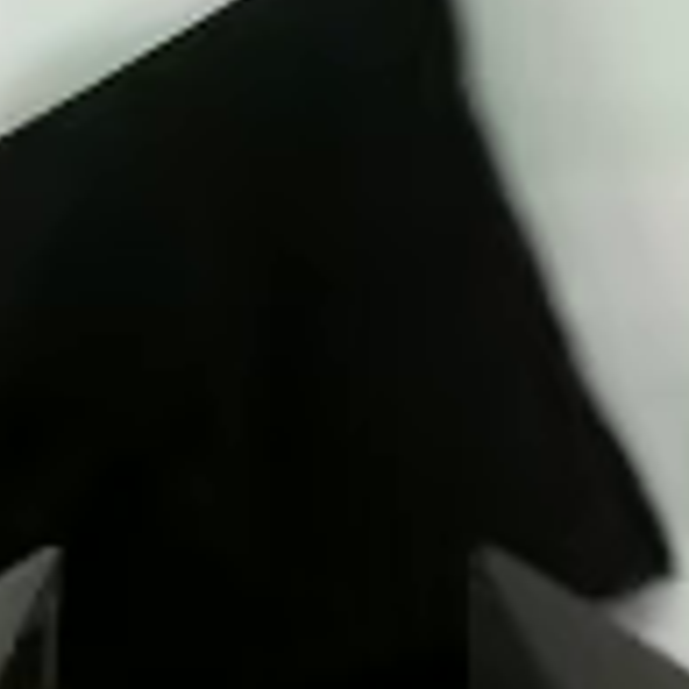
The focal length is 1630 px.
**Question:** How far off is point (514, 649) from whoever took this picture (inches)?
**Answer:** 6.9 in

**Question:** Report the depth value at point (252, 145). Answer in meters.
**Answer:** 0.322 m

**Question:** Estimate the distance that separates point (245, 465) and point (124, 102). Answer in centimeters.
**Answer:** 7.8 cm

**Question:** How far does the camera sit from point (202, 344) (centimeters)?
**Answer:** 32.8 cm

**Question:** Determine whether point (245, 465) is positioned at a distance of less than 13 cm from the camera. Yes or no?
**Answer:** no

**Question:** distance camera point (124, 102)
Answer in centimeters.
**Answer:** 33.1 cm

